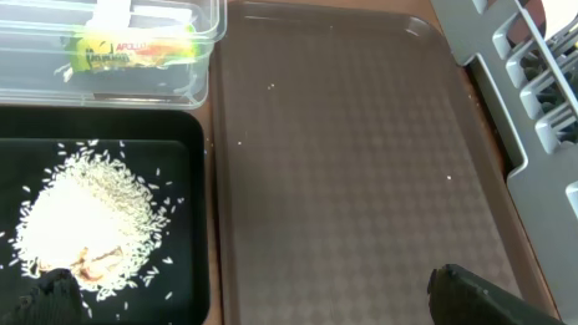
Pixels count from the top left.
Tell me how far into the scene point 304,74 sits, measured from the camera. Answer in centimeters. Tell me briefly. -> 45.6 centimetres from the camera.
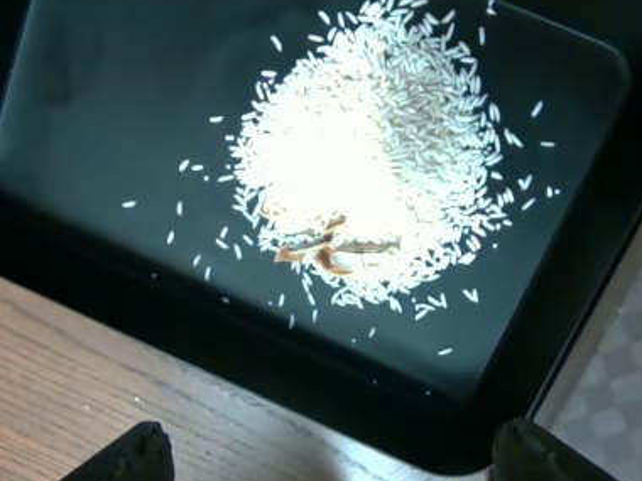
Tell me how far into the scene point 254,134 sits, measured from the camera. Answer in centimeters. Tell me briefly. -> 23.8 centimetres from the camera.
